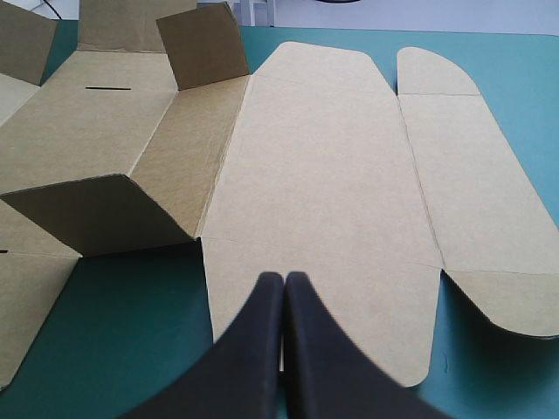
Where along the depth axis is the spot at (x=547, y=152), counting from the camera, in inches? 17.1in.
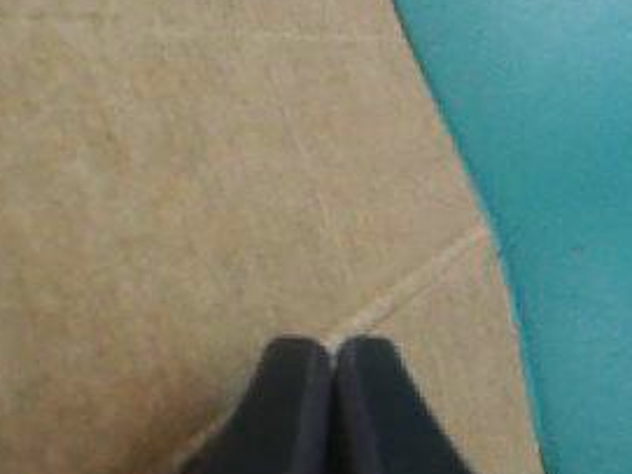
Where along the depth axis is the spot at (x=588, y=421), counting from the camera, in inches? 10.2in.
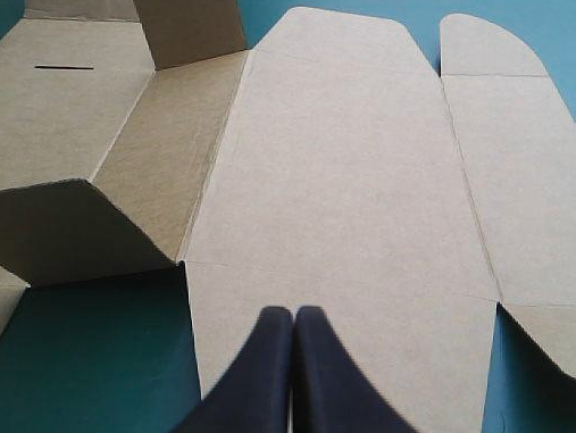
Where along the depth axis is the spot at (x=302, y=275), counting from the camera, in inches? 13.0in.
